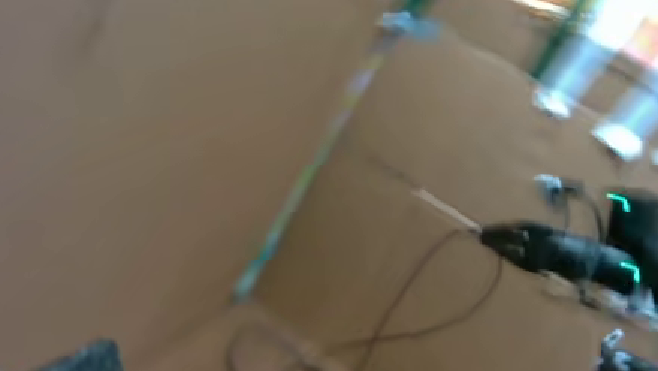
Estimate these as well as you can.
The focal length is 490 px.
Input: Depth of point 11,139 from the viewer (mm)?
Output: 413 millimeters.
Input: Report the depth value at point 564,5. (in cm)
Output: 88.4 centimeters.
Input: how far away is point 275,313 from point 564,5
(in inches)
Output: 35.5 inches.
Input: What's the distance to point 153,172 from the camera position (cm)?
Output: 60.2 centimeters.
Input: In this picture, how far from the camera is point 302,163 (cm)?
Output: 101.9 centimeters.
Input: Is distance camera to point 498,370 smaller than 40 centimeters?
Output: No.
